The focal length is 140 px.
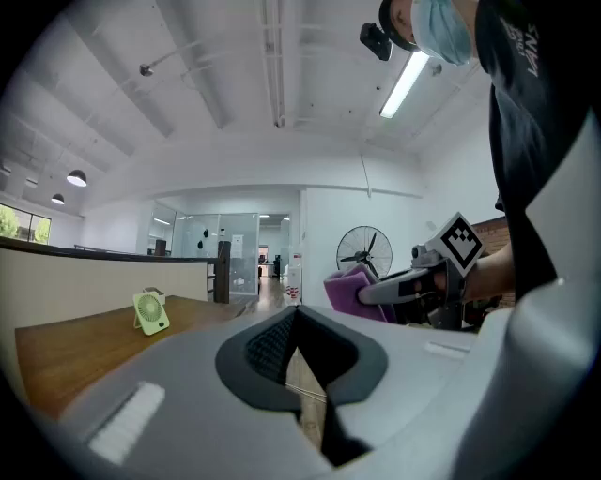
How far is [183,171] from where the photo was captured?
2.119 meters

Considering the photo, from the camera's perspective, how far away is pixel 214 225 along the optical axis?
13.093ft

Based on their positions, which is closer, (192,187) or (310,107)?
(310,107)

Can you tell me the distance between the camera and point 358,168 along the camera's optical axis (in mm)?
2255

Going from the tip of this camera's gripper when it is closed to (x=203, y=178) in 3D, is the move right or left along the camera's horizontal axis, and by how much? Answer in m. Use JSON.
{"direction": "left", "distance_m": 1.655}

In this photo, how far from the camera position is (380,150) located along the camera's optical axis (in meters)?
2.353

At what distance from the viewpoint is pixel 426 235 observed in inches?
87.40

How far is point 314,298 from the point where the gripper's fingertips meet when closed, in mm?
2082

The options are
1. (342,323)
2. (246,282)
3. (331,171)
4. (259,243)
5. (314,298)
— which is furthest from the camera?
(259,243)

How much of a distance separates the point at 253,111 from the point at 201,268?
277.0cm

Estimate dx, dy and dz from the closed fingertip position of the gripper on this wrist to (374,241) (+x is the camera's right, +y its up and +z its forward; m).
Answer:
(0.980, 0.005, 1.570)

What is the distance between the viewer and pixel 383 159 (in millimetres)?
2321

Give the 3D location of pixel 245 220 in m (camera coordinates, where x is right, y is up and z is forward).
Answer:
(-1.543, 0.506, 4.073)

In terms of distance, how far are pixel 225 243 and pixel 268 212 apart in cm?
221.2

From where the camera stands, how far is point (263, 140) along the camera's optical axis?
2.274 meters

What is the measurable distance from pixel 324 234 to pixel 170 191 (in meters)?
2.949

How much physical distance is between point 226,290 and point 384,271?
227.7cm

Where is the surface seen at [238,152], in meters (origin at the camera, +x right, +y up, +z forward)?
(-1.046, 1.542, 2.215)

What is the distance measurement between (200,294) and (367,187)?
280.4cm

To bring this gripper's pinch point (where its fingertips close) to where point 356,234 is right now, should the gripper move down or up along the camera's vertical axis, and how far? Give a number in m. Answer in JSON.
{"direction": "up", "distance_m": 0.089}

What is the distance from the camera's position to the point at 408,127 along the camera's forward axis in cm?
185.6

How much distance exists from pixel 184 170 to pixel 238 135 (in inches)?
48.49

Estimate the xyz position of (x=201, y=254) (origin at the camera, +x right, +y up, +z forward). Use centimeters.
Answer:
(-292.7, -52.0, 383.3)

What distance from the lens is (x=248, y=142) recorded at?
7.398 ft

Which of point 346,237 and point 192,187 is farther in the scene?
point 192,187

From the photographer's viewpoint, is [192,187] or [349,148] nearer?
[192,187]

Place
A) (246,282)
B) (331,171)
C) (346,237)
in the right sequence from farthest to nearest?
(246,282), (331,171), (346,237)
